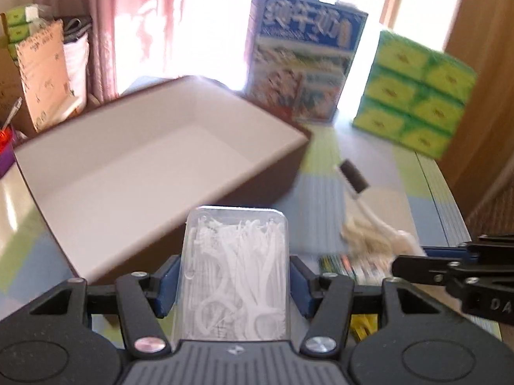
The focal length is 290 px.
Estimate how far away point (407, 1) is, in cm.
67.4
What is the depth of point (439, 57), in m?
0.473
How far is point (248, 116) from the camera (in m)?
0.457
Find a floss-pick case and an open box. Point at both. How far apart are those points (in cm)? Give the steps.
Floss-pick case: at (236, 270), depth: about 12.3 cm
Open box: at (163, 145), depth: about 50.5 cm
Difference across the image: about 17.1 cm
Depth difference = 50.5 - 12.3 = 38.2 cm
Straight-line distance = sqrt(difference across the image^2 + depth difference^2) = sqrt(17.1^2 + 38.2^2) = 41.9 cm
